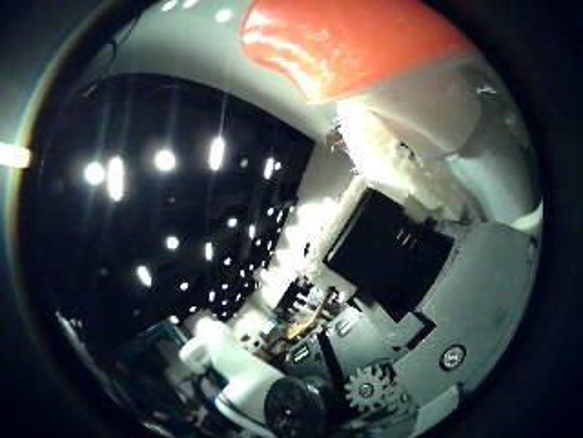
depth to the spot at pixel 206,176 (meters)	2.92
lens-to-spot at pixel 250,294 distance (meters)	8.03
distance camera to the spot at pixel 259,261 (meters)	7.39
